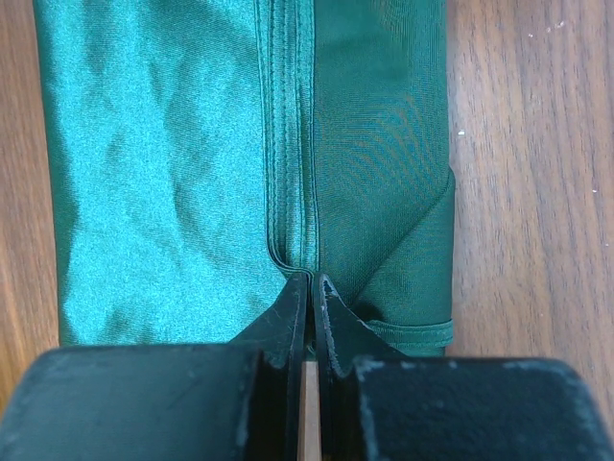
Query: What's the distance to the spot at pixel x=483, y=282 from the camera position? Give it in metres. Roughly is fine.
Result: 0.15 metres
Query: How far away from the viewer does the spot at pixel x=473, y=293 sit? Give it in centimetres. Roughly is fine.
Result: 15 centimetres
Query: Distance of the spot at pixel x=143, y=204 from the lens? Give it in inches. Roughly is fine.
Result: 7 inches
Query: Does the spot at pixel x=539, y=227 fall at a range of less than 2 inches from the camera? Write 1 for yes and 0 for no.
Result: 0
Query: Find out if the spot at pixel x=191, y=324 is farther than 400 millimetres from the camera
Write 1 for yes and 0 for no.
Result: 0
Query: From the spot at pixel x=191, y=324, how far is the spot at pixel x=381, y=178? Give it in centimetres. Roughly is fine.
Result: 10 centimetres
